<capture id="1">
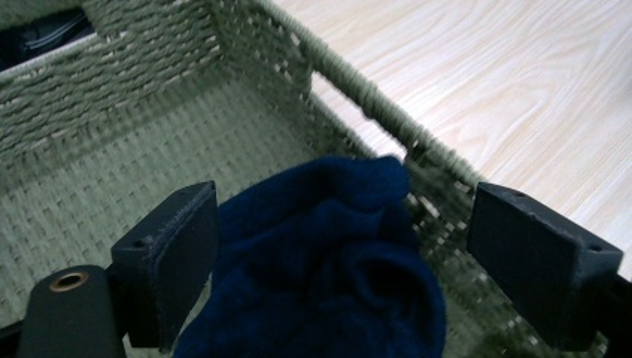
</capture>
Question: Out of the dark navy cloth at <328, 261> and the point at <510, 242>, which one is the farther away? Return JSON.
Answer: {"value": "dark navy cloth at <328, 261>"}

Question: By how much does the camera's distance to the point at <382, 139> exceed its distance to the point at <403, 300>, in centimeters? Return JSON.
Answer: {"value_cm": 13.8}

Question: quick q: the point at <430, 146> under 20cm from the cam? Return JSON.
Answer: {"value": true}

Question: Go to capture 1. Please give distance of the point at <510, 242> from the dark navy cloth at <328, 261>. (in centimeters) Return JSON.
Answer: {"value_cm": 8.7}

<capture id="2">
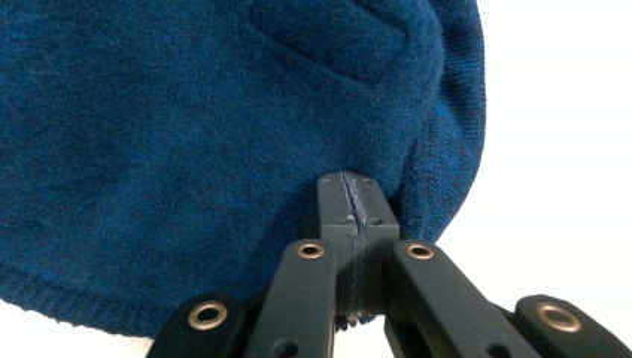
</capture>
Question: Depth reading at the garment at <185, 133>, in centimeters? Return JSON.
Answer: {"value_cm": 8.8}

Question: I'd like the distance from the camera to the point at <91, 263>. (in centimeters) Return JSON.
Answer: {"value_cm": 8.4}

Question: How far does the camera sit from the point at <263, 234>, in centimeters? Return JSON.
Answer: {"value_cm": 9.8}

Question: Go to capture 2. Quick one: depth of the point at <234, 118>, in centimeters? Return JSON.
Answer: {"value_cm": 9.5}

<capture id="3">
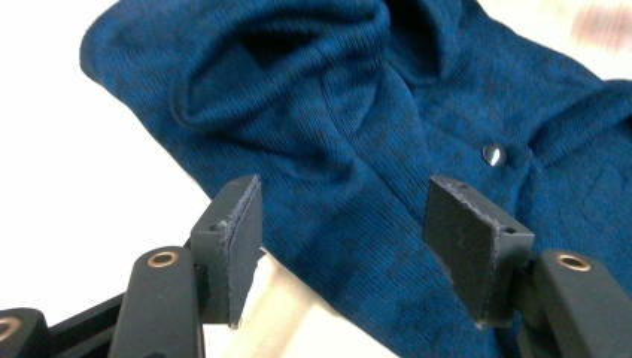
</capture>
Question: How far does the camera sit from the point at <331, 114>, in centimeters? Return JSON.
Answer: {"value_cm": 13.6}

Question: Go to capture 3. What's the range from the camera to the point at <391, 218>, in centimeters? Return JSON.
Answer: {"value_cm": 14.0}

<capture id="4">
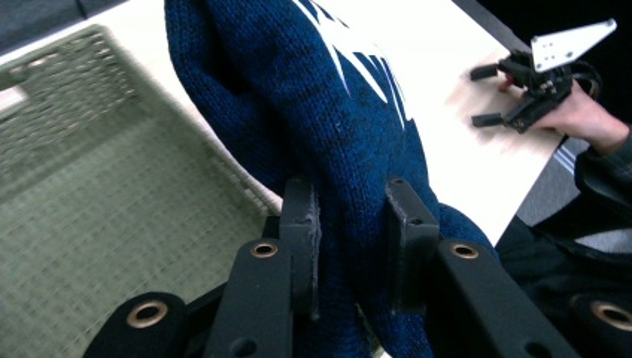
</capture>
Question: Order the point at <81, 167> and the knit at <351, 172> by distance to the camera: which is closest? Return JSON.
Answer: {"value": "knit at <351, 172>"}

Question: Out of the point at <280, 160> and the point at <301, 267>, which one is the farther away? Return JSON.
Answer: {"value": "point at <280, 160>"}

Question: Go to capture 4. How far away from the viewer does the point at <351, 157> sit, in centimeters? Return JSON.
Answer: {"value_cm": 8.6}

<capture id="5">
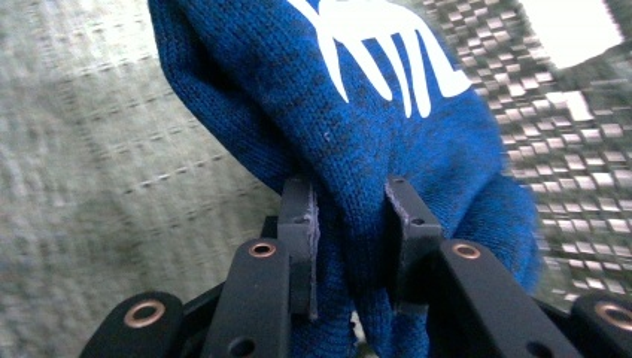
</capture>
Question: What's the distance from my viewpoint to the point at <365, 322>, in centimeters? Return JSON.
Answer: {"value_cm": 9.2}

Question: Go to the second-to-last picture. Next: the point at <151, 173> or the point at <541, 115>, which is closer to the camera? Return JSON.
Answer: {"value": "point at <151, 173>"}

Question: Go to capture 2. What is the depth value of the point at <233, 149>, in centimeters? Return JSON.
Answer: {"value_cm": 9.1}

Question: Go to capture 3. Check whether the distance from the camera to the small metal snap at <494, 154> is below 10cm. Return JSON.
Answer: {"value": false}

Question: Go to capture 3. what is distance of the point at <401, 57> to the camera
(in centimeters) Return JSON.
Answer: {"value_cm": 17.4}

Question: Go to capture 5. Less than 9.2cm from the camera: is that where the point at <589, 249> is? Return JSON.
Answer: {"value": false}

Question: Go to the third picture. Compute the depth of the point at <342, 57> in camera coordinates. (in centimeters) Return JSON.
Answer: {"value_cm": 13.0}

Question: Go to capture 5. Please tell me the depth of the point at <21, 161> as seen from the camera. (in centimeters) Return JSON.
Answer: {"value_cm": 17.7}

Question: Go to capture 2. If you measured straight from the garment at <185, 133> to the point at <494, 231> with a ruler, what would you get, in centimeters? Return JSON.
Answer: {"value_cm": 11.4}

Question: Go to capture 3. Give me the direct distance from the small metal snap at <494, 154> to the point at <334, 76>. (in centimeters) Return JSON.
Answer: {"value_cm": 9.0}

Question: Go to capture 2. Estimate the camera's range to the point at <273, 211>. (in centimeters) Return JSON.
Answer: {"value_cm": 9.8}

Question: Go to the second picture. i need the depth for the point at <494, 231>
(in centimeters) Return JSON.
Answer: {"value_cm": 12.3}

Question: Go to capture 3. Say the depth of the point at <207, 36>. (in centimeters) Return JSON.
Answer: {"value_cm": 12.7}

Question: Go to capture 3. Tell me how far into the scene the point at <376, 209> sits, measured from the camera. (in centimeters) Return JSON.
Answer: {"value_cm": 14.0}

